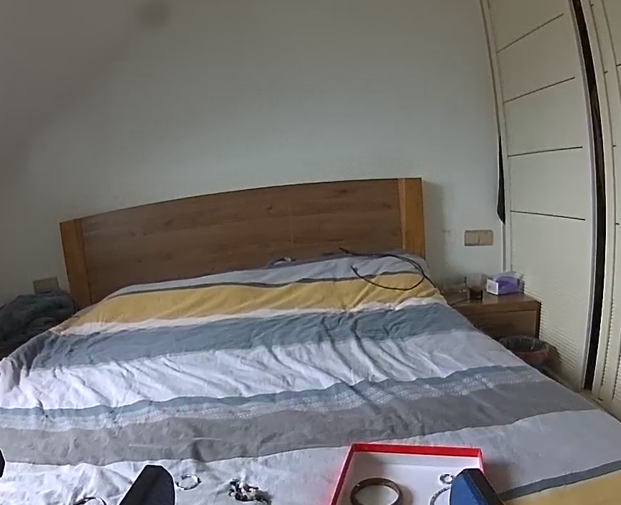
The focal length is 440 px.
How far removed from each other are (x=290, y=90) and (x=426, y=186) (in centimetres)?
85.4

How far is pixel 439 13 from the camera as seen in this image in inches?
85.94

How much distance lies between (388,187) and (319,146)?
397 mm

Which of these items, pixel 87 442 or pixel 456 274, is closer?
pixel 87 442

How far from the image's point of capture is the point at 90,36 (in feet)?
6.849

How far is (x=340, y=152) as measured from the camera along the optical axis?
222.0 centimetres

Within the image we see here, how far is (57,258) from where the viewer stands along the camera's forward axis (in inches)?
85.54

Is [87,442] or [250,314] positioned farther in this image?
[250,314]

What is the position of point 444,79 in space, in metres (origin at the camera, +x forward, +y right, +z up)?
(2.213, 0.702, 0.972)

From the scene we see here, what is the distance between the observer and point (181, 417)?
0.853 m

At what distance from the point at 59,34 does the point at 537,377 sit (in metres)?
2.788

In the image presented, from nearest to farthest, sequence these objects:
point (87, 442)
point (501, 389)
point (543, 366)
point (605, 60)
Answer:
point (87, 442) → point (501, 389) → point (605, 60) → point (543, 366)

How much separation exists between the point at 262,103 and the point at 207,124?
293 mm

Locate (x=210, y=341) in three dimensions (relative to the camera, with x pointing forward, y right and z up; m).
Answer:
(1.370, -0.320, -0.277)

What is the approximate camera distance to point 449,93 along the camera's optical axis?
222.2cm

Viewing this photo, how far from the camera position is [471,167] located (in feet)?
7.424

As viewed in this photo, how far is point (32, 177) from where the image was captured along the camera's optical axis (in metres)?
2.121
